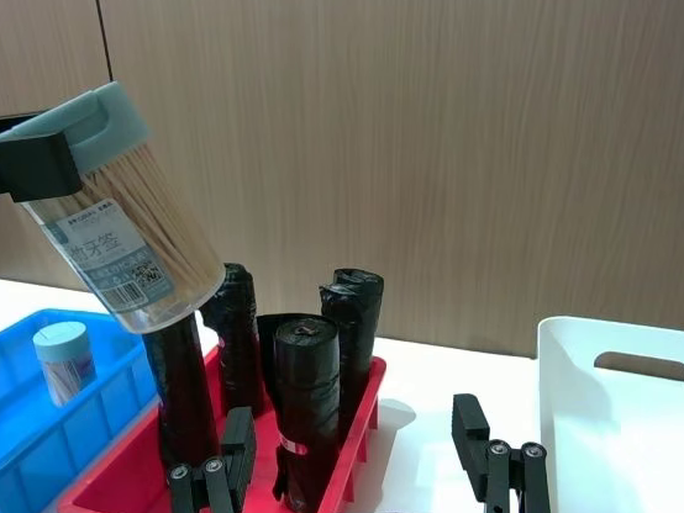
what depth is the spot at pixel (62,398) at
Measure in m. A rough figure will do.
0.50 metres.

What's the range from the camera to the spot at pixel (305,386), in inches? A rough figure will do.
About 13 inches from the camera.

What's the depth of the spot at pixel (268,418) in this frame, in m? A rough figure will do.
It's 0.50 metres away.

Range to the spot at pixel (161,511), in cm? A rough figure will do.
The camera is 39 centimetres from the spot at pixel (161,511).

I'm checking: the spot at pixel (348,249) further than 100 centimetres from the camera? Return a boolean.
False

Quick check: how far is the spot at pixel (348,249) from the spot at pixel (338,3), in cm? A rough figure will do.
The distance is about 28 centimetres.

